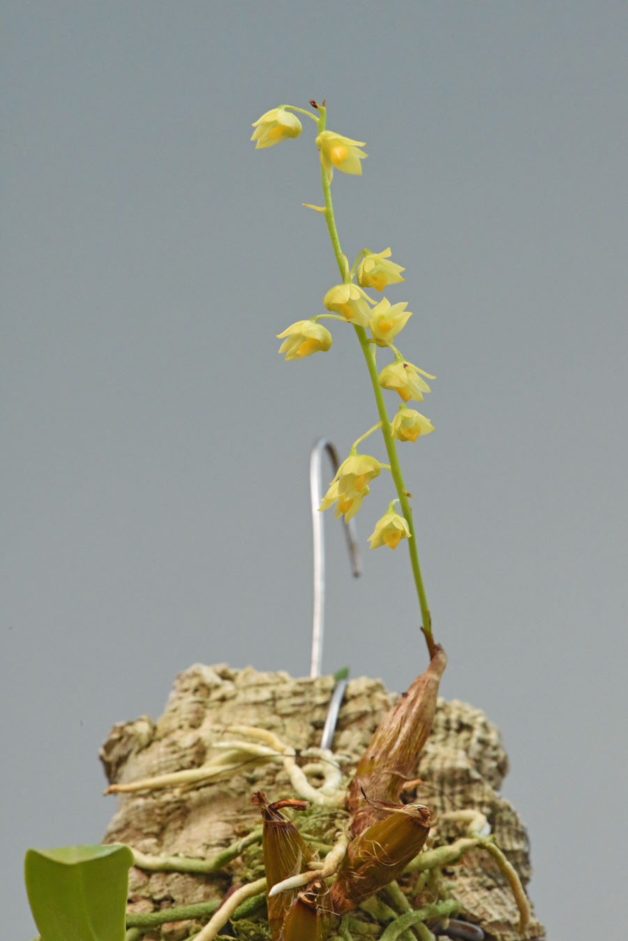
Is the withered leaf sheath at (x=395, y=746) bigger than the bell-shaped yellow bloom at (x=350, y=485), or the other way around?
withered leaf sheath

Find which of the white aerial root at (x=253, y=755) and the green flower stem at (x=382, y=406) lies farther from the camera.
white aerial root

Whats the length of the green flower stem at (x=382, y=406)
In centimeters, please. Number only.
9.4

What distance is the bell-shaped yellow bloom at (x=350, y=485) from the camera at? In centimeters, please. Number only.
22.4

